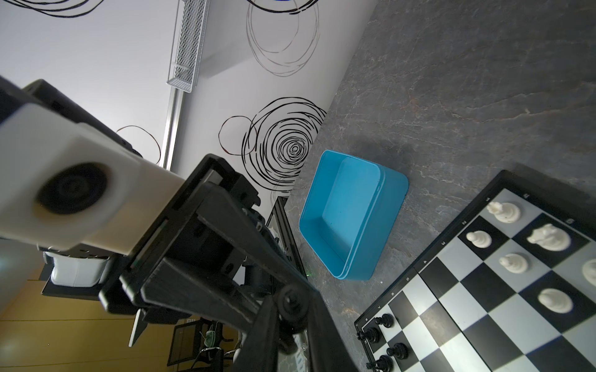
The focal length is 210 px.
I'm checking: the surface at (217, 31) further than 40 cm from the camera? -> yes
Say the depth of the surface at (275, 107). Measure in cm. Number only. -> 62.5
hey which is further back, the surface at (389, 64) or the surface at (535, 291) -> surface at (389, 64)
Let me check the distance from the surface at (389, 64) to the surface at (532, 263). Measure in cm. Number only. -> 36.9
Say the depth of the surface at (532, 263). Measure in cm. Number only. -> 18.0
